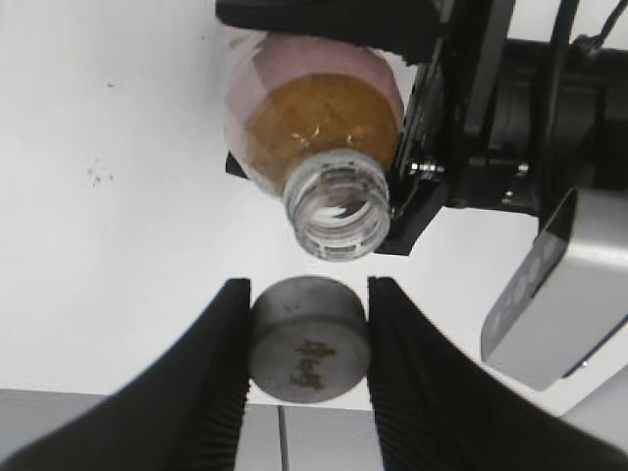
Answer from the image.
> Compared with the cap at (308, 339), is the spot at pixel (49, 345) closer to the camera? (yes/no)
no
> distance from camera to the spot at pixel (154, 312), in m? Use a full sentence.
The range from the camera to the spot at pixel (154, 312) is 0.446 m.
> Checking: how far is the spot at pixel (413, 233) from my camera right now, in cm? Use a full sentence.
The distance between the lens and the spot at pixel (413, 233) is 22.0 cm.
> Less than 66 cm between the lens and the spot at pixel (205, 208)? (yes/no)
yes
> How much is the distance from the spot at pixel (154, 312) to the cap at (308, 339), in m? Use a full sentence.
The straight-line distance between the spot at pixel (154, 312) and the cap at (308, 339) is 0.377 m.
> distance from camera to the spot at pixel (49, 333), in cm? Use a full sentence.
The camera sees the spot at pixel (49, 333) at a depth of 44.2 cm.
